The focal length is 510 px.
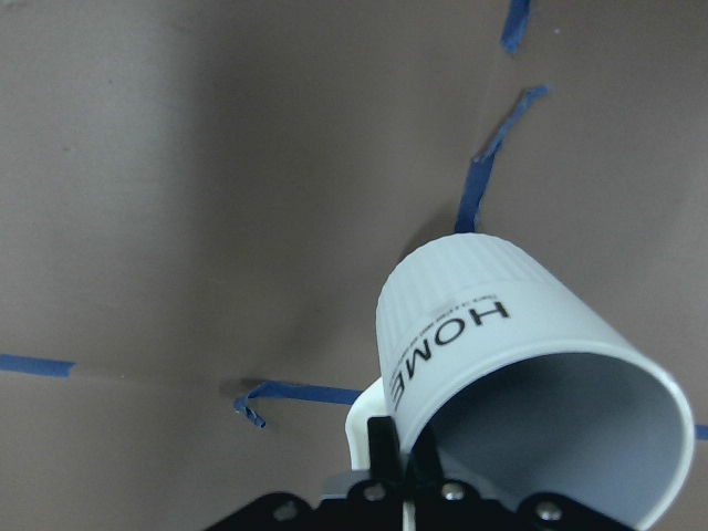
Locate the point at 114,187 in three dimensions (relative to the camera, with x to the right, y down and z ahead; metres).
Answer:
(-0.104, -0.034, 0.220)

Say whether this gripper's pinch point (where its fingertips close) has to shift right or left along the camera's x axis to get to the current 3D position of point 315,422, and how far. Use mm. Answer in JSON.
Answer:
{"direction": "left", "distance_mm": 34}

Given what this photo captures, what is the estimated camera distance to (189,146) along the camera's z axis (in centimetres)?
21.3

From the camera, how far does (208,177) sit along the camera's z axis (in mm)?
219

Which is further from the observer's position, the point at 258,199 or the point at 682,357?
the point at 682,357

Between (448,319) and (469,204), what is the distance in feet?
0.27

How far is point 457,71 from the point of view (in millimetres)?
203

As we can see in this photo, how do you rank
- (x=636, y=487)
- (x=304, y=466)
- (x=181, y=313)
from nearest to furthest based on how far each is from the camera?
(x=636, y=487) < (x=181, y=313) < (x=304, y=466)

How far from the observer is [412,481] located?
12.4cm

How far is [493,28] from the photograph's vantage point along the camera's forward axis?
0.20 metres

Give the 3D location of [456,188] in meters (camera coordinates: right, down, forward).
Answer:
(0.043, -0.034, 0.223)

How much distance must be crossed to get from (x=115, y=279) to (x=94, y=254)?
0.047 ft

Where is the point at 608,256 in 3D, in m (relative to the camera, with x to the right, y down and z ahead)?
(0.117, -0.005, 0.237)

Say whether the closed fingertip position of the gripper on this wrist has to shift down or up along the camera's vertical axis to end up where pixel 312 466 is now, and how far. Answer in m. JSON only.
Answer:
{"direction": "down", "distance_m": 0.054}

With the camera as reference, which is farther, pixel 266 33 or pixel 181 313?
pixel 181 313

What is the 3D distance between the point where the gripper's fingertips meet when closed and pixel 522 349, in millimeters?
54

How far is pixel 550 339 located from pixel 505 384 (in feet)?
0.30

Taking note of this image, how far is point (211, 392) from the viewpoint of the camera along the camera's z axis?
0.867 ft

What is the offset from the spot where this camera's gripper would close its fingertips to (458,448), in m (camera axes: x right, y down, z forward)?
(0.027, 0.014, 0.041)

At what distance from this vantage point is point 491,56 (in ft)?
0.66

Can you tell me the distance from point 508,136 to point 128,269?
0.18 metres

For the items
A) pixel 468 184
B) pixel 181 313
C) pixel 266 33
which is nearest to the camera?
pixel 266 33

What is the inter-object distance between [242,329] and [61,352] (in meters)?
0.09

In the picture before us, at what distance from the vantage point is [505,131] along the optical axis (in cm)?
21.3

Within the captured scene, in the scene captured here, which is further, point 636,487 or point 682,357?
point 682,357

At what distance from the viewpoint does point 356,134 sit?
8.37 inches

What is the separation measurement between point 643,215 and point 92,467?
31.0 cm
